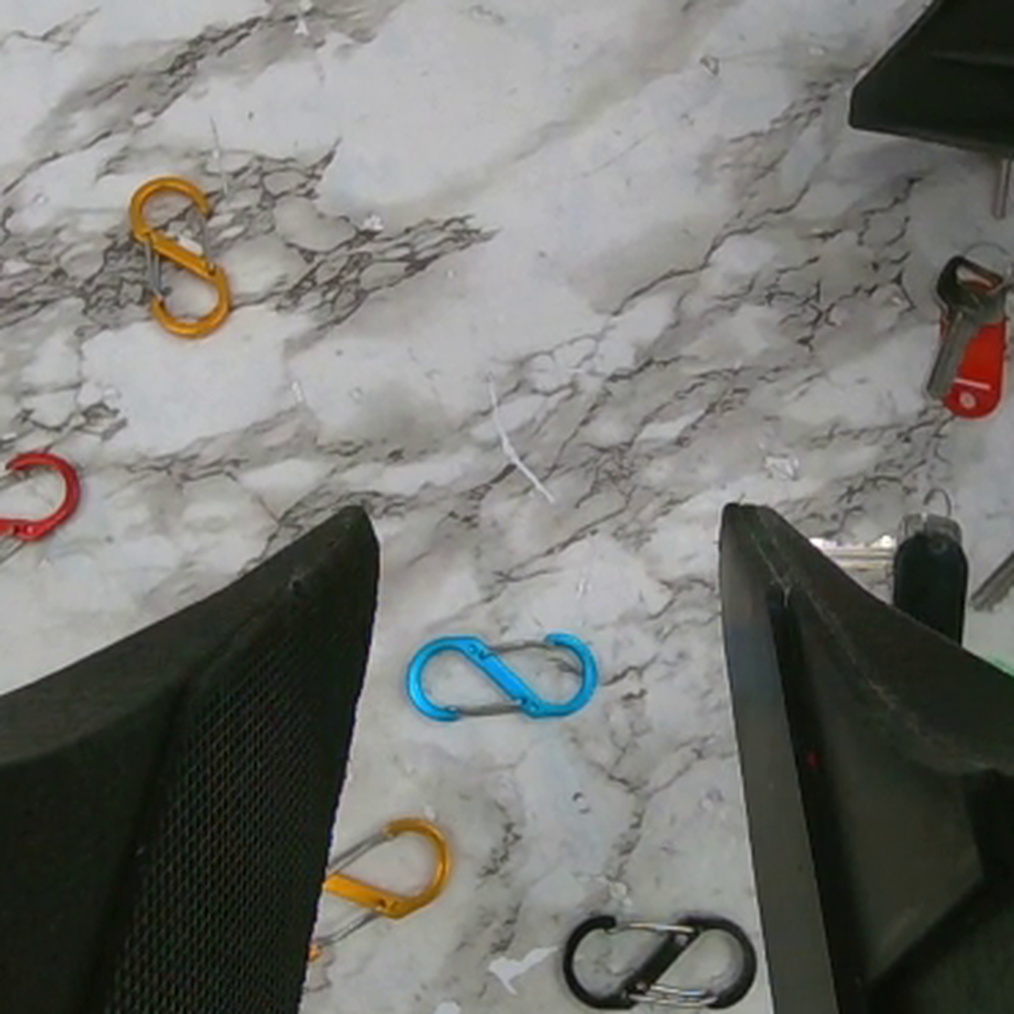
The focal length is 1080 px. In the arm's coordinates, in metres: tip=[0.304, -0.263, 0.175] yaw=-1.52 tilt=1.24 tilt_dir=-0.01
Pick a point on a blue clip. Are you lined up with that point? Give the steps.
Blue clip: at (564, 643)
Going straight down, the gripper lands at: (481, 664)
Error right in the image: about 0.023 m
Error up in the image: about 0.007 m
Image right, in the arm's axes = (cos(yaw), sin(yaw)) = (cos(-1.52), sin(-1.52)) = (0.051, -0.999)
Image up, in the arm's axes = (-sin(yaw), cos(yaw)) = (0.999, 0.051)
Move = error right * image right + error up * image up = 0.023 * (0.051, -0.999) + 0.007 * (0.999, 0.051) = (0.008, -0.023) m
Target = tip + move = (0.304, -0.263) + (0.008, -0.023) = (0.312, -0.286) m
Distance to move = sqrt(0.008^2 + (-0.023)^2) = 0.024 m
Lined up (within 0.02 m)? 0.024 >= 0.02, so no
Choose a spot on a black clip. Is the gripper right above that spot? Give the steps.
Black clip: at (640, 985)
Going straight down, the gripper lands at: (481, 664)
Error right in the image: about 0.044 m
Error up in the image: about -0.080 m
Image right, in the arm's axes = (cos(yaw), sin(yaw)) = (cos(-1.52), sin(-1.52)) = (0.051, -0.999)
Image up, in the arm's axes = (-sin(yaw), cos(yaw)) = (0.999, 0.051)
Move = error right * image right + error up * image up = 0.044 * (0.051, -0.999) + (-0.080) * (0.999, 0.051) = (-0.078, -0.048) m
Target = tip + move = (0.304, -0.263) + (-0.078, -0.048) = (0.226, -0.311) m
Distance to move = sqrt((-0.078)^2 + (-0.048)^2) = 0.092 m
Lined up (within 0.02 m)? 0.092 >= 0.02, so no
